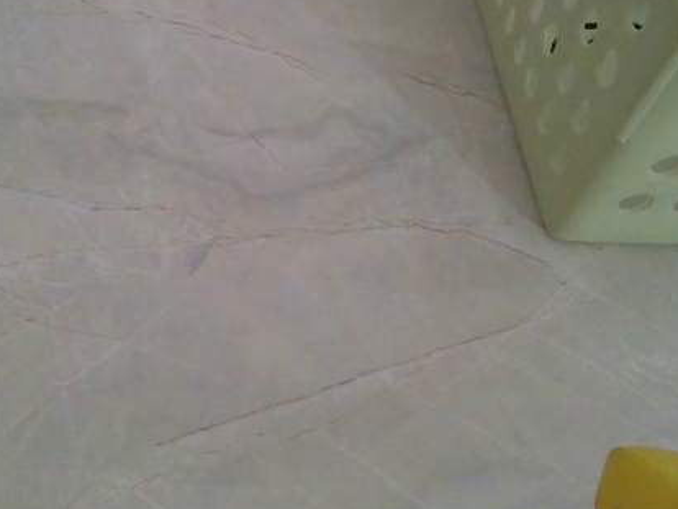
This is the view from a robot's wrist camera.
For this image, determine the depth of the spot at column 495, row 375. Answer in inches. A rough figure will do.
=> 7
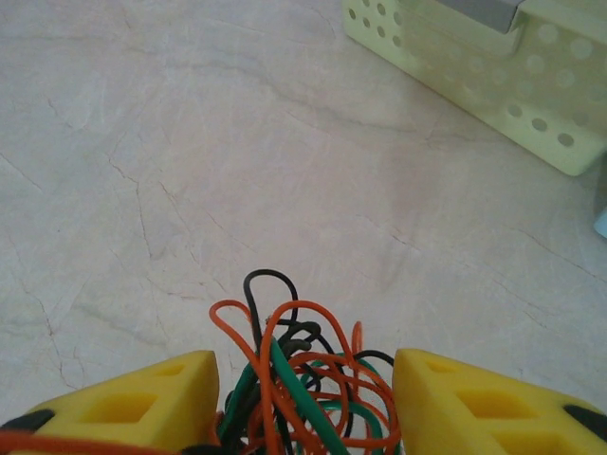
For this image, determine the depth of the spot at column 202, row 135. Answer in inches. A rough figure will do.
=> 10
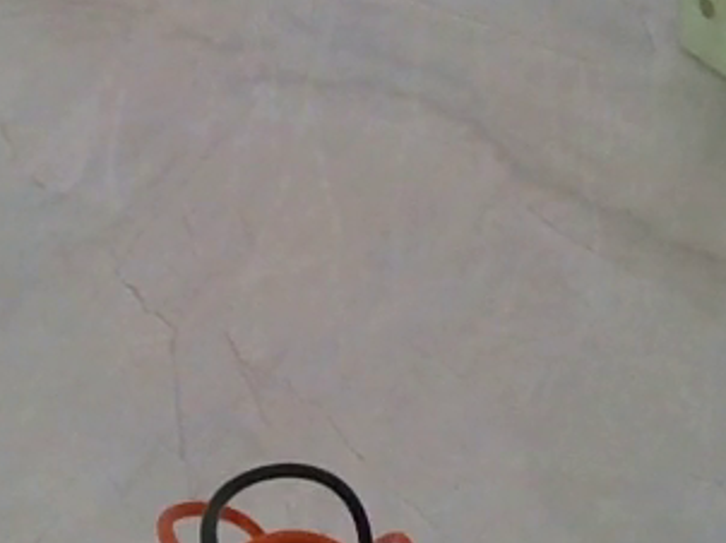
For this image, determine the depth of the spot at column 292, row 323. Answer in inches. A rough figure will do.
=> 11
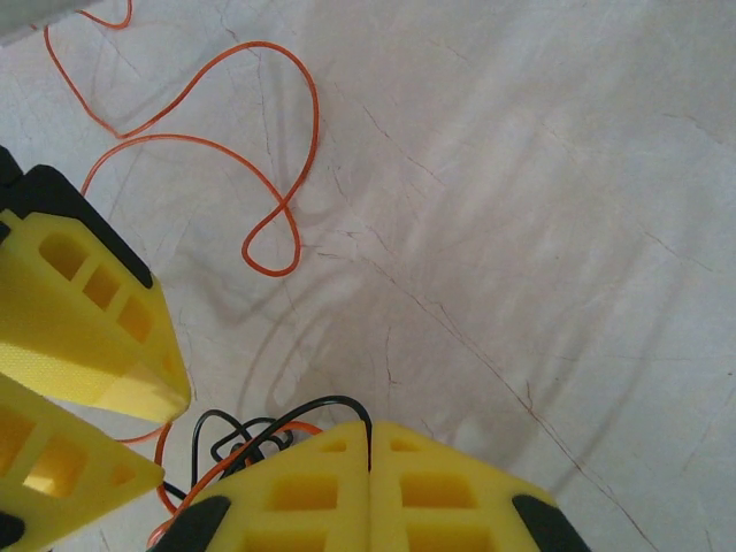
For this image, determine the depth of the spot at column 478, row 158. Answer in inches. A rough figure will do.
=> 5
